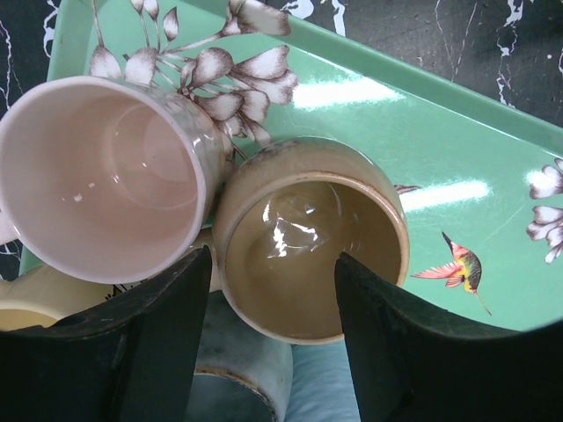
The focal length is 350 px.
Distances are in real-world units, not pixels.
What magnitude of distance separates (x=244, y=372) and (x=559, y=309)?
252 millimetres

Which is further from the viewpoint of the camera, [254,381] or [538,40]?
[538,40]

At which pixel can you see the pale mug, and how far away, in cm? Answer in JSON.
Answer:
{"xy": [97, 176], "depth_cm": 18.9}

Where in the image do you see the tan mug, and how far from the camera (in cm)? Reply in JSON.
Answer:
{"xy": [308, 264], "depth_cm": 21.1}

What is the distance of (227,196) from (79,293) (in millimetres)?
88

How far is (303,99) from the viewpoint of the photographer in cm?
21.5

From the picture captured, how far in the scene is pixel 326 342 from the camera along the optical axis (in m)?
0.163

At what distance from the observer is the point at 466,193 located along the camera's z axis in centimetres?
23.5

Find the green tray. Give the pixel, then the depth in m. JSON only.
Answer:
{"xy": [457, 132], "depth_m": 0.222}

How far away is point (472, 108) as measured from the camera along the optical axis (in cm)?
21.2

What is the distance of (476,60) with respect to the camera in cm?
21.2

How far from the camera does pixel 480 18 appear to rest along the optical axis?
205 millimetres

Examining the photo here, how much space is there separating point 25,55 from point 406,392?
0.265 m

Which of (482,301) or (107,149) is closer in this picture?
(107,149)

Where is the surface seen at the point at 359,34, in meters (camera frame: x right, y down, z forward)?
(0.051, -0.108, 0.208)

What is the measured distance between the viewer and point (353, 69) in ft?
0.686

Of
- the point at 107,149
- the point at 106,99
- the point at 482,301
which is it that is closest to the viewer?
the point at 106,99

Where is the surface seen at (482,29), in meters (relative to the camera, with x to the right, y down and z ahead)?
(0.126, -0.112, 0.207)

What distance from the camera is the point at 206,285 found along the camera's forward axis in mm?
139

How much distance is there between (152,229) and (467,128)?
0.206m
